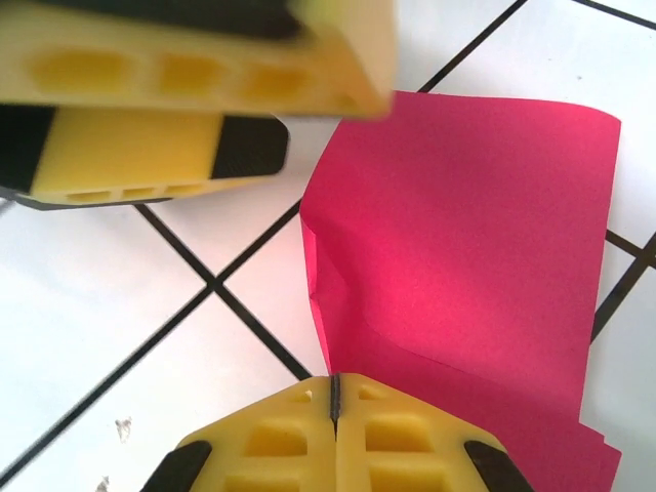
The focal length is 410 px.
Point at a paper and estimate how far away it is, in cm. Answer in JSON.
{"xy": [454, 214], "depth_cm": 13.7}
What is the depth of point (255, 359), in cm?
12.9
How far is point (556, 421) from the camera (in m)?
0.107
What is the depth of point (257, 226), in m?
0.151
